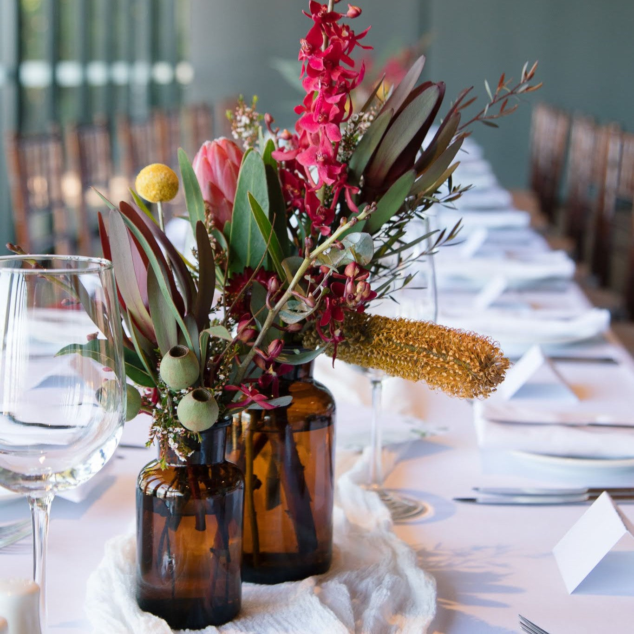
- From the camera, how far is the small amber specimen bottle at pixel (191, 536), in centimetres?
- about 79.5 cm
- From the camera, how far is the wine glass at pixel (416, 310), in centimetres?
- about 105.2 cm
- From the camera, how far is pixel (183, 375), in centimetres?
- about 75.6 cm
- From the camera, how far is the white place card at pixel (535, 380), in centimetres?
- about 128.3 cm
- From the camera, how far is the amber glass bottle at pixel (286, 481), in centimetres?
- about 86.0 cm
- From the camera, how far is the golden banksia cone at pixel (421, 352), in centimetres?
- about 79.1 cm
